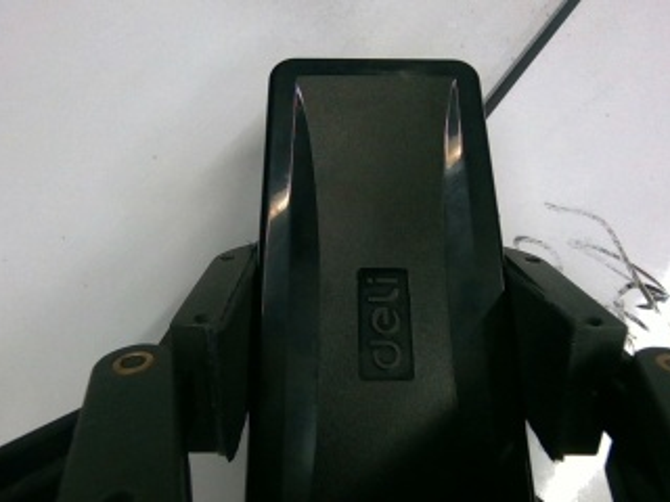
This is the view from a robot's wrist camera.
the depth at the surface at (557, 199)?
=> 0.128 m.
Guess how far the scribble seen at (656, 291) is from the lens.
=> 0.118 m.
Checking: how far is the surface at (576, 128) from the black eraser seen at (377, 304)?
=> 0.097 m.
